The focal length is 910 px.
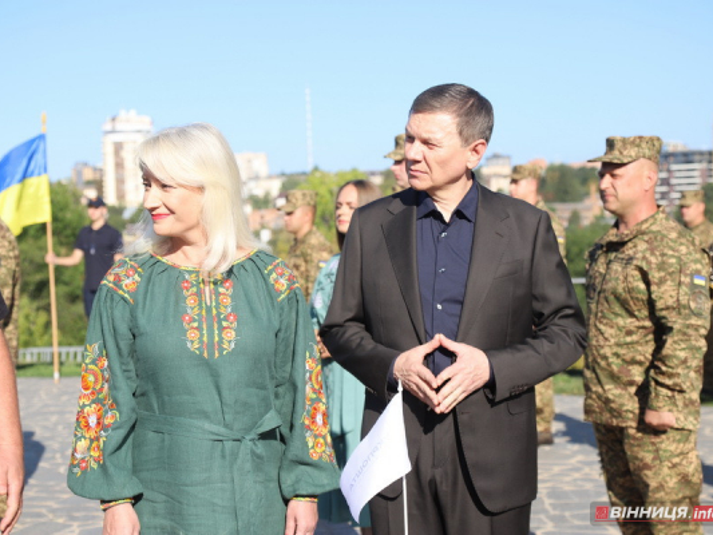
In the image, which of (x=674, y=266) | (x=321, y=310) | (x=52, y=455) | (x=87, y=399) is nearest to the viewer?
(x=87, y=399)

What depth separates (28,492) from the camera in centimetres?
770

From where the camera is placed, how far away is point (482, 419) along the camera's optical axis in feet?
10.3

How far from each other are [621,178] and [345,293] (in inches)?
95.0

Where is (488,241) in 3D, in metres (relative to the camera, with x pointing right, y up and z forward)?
(0.47, 0.09, 3.23)

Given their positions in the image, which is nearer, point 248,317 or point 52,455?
point 248,317

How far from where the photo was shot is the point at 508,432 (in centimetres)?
318

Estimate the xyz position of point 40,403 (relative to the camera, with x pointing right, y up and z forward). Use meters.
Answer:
(-4.36, -1.88, 12.49)

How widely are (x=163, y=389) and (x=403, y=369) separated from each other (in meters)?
0.79

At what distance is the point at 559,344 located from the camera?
10.5 ft

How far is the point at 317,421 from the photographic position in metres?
3.04

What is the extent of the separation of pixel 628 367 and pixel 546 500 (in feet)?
8.88

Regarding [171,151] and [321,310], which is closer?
[171,151]

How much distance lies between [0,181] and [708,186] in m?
69.6

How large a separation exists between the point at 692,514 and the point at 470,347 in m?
2.42

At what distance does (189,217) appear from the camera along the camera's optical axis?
296cm

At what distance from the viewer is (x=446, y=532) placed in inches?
125

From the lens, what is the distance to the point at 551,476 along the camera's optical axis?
26.5 ft

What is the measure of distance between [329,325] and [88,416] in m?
0.97

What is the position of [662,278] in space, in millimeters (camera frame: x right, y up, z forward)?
(1590, -59, 4720)

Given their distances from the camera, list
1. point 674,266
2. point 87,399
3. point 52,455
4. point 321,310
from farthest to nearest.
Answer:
point 52,455 → point 321,310 → point 674,266 → point 87,399

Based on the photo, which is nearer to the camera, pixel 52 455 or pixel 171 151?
pixel 171 151

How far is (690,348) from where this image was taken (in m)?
4.64
